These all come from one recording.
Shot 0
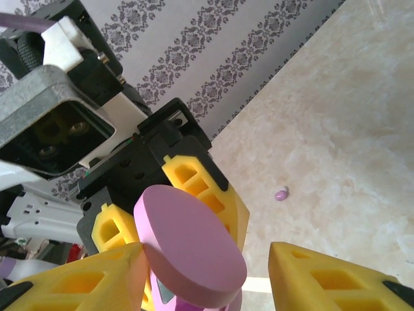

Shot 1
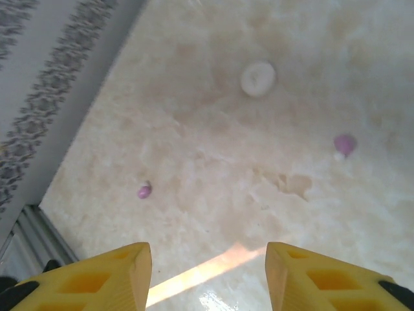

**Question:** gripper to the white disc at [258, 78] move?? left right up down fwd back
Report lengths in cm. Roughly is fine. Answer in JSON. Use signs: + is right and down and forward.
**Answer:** {"right_cm": 7, "down_cm": -2, "forward_cm": 29}

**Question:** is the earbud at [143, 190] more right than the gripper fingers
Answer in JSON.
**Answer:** {"result": false}

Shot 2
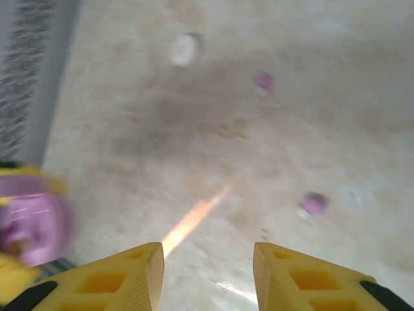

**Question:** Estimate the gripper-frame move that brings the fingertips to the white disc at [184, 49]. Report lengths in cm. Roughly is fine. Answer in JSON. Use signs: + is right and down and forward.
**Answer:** {"right_cm": -3, "down_cm": -5, "forward_cm": 34}

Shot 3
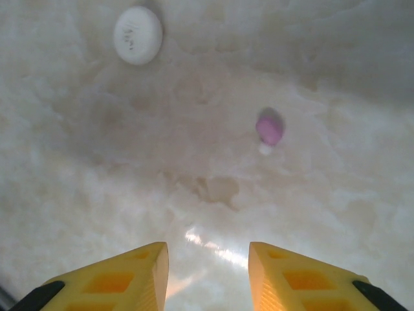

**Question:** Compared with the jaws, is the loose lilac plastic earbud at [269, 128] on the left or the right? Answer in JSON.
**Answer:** {"result": "right"}

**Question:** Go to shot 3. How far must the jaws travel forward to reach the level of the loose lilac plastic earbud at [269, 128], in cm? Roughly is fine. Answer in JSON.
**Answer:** {"result_cm": 10}

